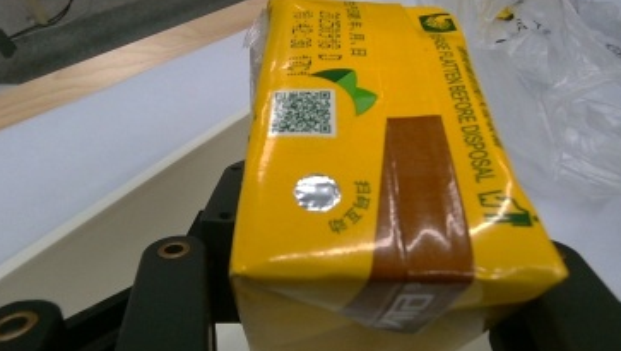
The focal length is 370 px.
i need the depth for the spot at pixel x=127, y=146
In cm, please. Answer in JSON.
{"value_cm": 24.9}
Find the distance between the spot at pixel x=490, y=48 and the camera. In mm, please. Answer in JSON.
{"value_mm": 243}
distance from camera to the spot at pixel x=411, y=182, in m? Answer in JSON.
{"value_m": 0.065}
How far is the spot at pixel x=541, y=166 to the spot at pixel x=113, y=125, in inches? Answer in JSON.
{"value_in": 11.6}
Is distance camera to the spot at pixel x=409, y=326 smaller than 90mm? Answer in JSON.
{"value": true}
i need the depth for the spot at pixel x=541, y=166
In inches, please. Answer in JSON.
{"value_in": 9.9}
